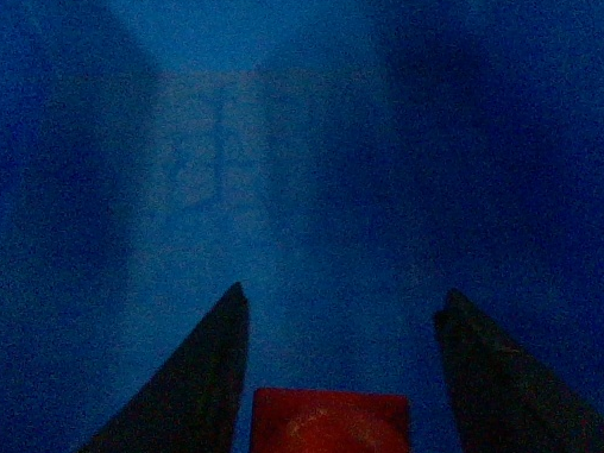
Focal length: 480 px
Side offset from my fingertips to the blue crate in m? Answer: left: 0.039
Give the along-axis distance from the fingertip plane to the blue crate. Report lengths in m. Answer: 0.278
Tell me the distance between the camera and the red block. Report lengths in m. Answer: 0.078
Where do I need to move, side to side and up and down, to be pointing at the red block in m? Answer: left: 0.004, then down: 0.002
